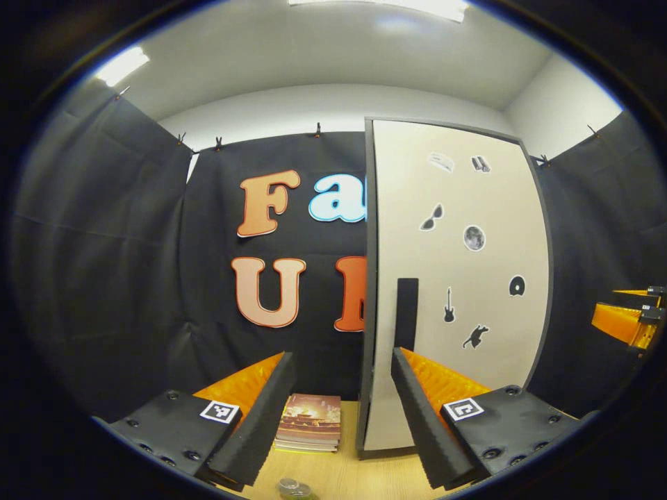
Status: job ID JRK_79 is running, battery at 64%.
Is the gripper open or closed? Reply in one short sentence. The gripper is open.
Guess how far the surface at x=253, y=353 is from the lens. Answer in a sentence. The depth is 803 mm.
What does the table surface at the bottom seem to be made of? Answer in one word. Wood
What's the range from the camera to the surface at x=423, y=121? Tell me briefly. 353 mm or so.
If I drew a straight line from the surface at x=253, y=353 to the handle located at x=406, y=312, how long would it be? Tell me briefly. approx 779 mm
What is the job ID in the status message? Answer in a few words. JRK_79
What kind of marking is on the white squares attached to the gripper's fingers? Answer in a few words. Black-and-white square marker codes
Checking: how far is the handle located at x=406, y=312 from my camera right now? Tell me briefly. Depth: 298 mm.
